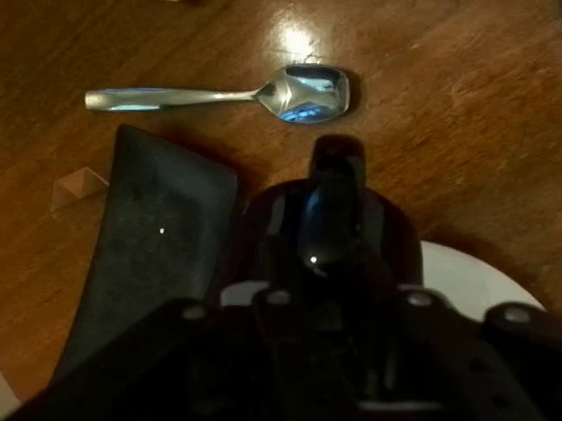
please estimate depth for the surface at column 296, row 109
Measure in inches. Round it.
~15 inches

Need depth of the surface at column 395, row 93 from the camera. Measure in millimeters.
~383 millimeters

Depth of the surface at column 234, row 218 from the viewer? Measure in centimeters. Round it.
~42 centimeters

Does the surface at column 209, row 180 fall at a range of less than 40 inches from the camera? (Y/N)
Y

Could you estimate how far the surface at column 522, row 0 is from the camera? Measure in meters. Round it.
~0.35 meters

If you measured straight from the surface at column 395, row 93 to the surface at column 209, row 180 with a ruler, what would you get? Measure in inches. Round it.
~5 inches

